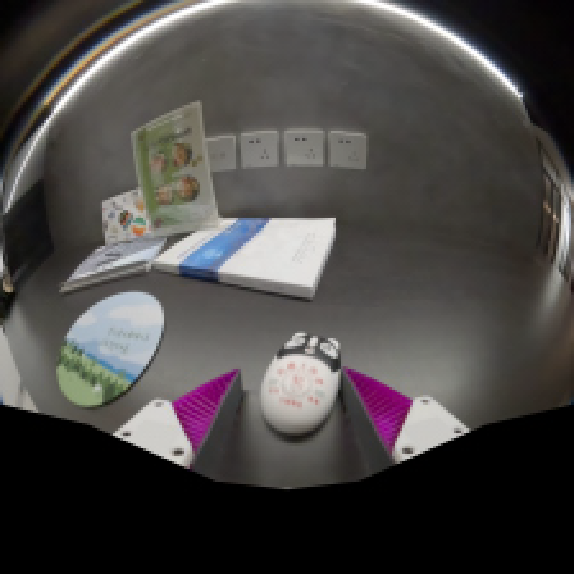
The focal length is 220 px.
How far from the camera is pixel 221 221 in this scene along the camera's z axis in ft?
1.663

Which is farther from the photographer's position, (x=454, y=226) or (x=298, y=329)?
(x=454, y=226)

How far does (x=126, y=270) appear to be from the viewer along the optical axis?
0.364 m

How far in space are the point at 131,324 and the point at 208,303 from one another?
0.397 ft

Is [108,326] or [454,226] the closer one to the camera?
[108,326]

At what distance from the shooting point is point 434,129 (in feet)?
1.167

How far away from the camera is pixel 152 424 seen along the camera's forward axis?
0.073m

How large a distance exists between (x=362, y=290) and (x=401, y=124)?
1.410ft

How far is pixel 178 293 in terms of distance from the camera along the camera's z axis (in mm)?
321

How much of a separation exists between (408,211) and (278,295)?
43.3 cm

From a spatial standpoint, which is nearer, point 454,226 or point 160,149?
point 160,149

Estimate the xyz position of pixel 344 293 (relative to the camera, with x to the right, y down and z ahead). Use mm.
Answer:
(81, 10, 309)

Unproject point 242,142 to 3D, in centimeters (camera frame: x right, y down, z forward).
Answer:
(-10.6, -33.7, 43.9)

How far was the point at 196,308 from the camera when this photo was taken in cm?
29.2

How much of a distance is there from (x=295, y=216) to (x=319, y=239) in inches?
6.94

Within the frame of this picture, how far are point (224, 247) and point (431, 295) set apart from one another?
1.178ft

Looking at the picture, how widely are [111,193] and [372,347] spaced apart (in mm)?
818

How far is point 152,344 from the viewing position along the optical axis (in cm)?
22.8

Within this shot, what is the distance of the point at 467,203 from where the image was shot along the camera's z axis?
45.0 centimetres

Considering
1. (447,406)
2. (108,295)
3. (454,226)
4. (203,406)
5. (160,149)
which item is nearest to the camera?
(203,406)

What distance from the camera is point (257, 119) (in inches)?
16.04

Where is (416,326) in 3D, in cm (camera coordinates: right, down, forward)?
(16.2, 5.1, 24.5)

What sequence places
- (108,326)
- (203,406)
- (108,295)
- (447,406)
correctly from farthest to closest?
(108,295) > (108,326) > (447,406) > (203,406)
